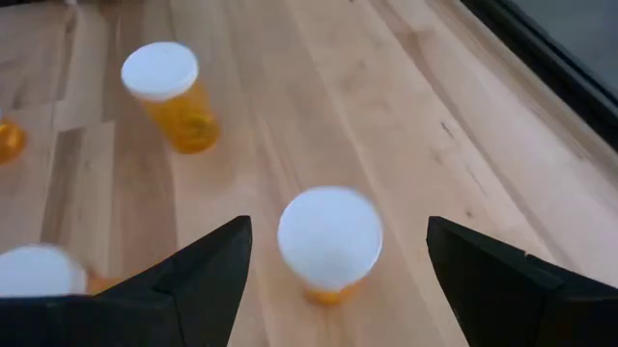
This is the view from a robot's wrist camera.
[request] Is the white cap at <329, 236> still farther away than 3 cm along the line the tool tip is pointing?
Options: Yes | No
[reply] No
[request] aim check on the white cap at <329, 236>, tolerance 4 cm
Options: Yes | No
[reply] Yes
